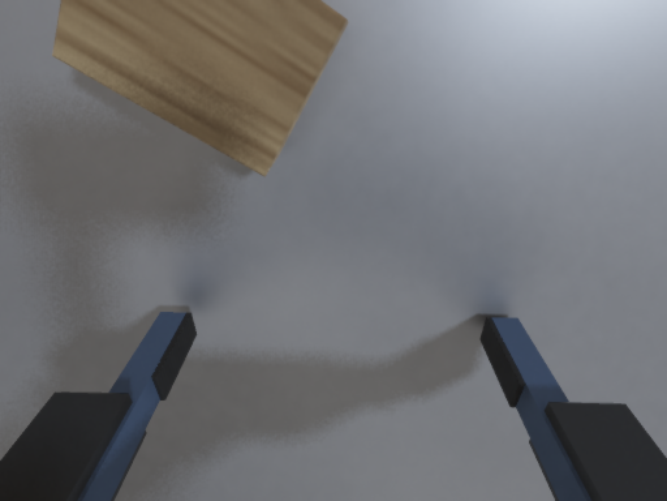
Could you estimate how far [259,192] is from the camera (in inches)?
4.08

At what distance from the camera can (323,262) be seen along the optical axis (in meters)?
0.12

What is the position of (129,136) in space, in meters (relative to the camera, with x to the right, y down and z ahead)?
(-0.055, -0.031, 0.097)

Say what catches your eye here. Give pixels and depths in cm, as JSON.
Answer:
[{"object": "block", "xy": [207, 63], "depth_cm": 7.0}]

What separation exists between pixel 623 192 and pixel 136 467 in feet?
0.78

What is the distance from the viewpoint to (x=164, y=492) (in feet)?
0.65

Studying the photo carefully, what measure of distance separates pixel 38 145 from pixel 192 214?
0.146ft

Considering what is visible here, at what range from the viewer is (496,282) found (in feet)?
0.38

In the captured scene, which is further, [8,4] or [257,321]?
[257,321]

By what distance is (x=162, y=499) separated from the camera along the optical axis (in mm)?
201

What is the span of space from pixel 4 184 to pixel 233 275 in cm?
7.2

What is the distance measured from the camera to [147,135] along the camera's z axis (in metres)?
0.10

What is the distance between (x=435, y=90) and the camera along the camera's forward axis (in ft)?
0.29

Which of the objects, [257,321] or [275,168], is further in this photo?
[257,321]

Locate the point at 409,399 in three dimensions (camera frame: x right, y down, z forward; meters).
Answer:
(0.031, 0.061, 0.147)

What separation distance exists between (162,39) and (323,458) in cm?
17.6

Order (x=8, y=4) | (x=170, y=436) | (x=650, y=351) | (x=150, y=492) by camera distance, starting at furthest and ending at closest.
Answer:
(x=150, y=492) → (x=170, y=436) → (x=650, y=351) → (x=8, y=4)

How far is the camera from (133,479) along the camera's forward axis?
0.628 feet
